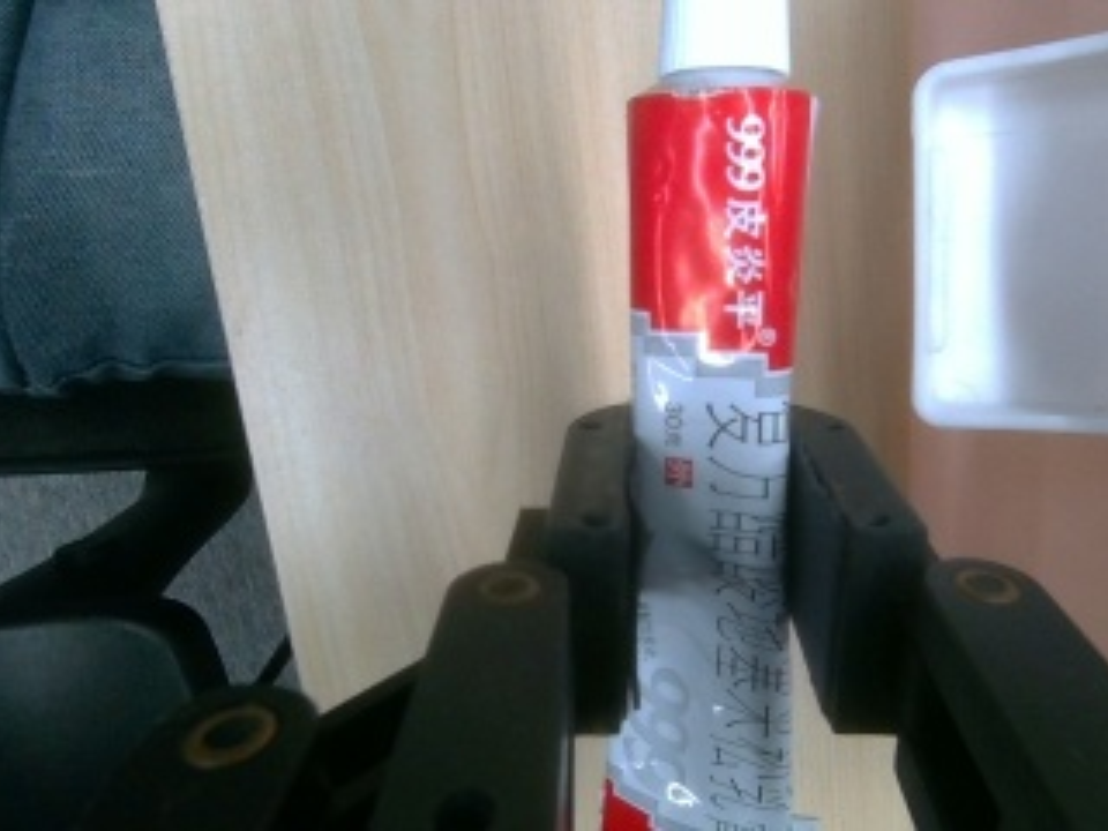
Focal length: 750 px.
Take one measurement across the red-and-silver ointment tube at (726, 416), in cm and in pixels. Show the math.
True span ≈ 1.6 cm
Endpoints: (635, 413), (787, 418)
Span in the image = √((787 − 635)² + (418 − 413)²) = 152 px
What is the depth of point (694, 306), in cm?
7.2
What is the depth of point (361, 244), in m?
0.196
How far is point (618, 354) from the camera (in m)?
0.201
